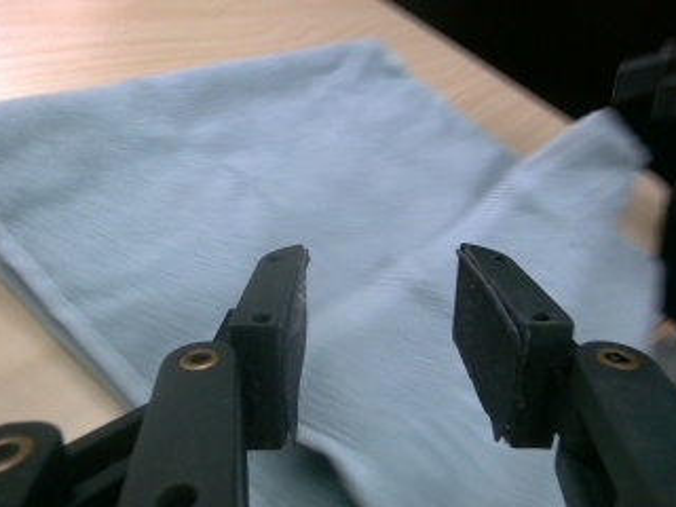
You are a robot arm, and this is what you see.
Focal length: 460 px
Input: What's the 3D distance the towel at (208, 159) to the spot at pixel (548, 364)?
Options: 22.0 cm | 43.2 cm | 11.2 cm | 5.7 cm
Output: 22.0 cm
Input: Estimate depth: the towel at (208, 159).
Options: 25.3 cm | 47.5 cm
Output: 25.3 cm
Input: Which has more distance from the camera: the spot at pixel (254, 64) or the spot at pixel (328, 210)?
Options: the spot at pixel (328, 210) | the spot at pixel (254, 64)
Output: the spot at pixel (254, 64)
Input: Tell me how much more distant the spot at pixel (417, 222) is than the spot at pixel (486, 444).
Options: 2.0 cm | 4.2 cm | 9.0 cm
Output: 9.0 cm
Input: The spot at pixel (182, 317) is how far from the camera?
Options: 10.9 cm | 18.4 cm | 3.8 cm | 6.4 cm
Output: 18.4 cm
